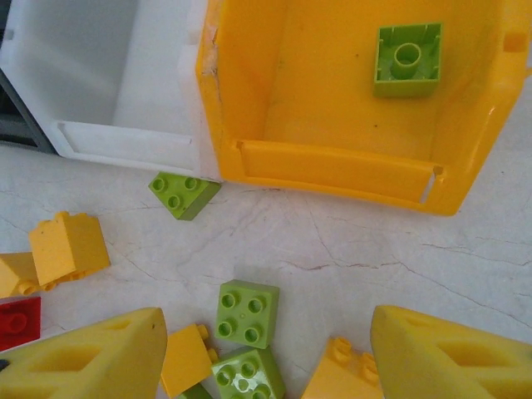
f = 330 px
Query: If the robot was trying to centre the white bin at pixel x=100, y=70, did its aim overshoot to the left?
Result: no
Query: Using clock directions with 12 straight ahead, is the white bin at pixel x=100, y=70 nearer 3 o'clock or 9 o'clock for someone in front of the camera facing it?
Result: 3 o'clock
